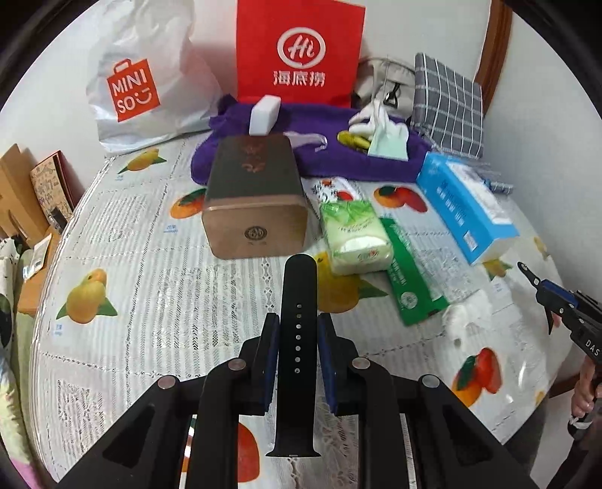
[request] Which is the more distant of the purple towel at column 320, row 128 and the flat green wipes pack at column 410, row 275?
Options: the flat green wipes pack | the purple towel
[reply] the purple towel
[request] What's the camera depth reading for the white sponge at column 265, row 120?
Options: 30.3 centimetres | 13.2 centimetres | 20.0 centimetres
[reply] 30.3 centimetres
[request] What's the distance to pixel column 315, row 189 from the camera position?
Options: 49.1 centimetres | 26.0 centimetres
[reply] 26.0 centimetres
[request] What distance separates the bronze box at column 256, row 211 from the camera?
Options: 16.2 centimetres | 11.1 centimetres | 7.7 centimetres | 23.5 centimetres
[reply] 16.2 centimetres
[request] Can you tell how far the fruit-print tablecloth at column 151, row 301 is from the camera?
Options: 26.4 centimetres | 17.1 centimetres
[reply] 17.1 centimetres
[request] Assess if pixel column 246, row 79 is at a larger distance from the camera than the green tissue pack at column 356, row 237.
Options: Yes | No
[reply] Yes
